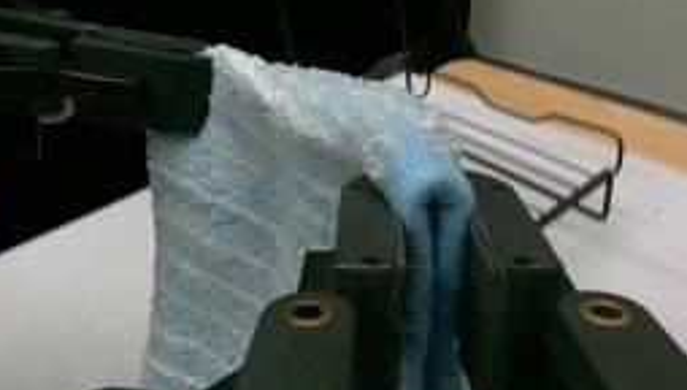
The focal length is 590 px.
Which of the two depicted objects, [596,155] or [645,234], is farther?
[596,155]

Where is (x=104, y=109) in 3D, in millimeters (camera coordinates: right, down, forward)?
(-70, -25, 175)

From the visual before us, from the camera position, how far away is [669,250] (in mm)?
360

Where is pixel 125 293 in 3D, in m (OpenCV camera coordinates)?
(-0.151, 0.069, 0.419)

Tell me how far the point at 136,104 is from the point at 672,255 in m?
0.328

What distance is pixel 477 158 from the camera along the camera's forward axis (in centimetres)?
48.1

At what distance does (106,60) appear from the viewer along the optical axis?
169 mm

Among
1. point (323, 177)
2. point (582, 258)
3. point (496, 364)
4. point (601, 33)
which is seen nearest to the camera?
point (496, 364)

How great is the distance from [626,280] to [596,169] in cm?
12.1

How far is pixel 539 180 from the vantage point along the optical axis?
443 millimetres

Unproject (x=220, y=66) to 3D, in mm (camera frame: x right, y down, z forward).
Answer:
(-36, -38, 172)

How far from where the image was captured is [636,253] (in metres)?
0.362

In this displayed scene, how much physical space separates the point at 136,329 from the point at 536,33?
157.0cm

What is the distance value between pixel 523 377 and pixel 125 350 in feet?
1.130

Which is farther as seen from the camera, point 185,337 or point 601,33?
point 601,33

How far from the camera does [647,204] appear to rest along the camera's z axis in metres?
0.398

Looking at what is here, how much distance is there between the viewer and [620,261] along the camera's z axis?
14.14 inches

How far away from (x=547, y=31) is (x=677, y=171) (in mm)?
1351

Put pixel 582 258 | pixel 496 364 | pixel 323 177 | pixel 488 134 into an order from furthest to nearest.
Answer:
1. pixel 488 134
2. pixel 582 258
3. pixel 323 177
4. pixel 496 364

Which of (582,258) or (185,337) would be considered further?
(582,258)

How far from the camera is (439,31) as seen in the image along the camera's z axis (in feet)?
5.195

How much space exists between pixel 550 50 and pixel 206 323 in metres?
1.691

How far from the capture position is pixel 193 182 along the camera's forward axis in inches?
6.73
